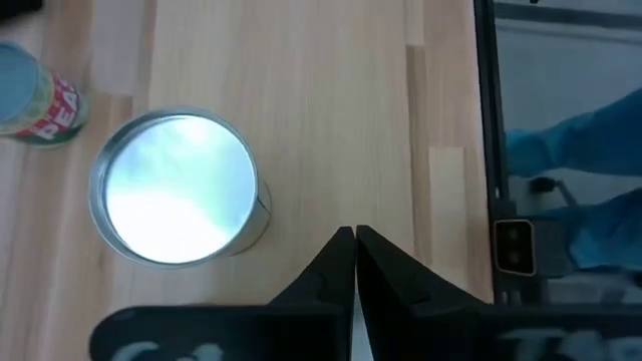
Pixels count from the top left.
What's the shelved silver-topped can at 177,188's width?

6.7cm

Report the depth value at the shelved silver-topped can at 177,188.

13.3cm

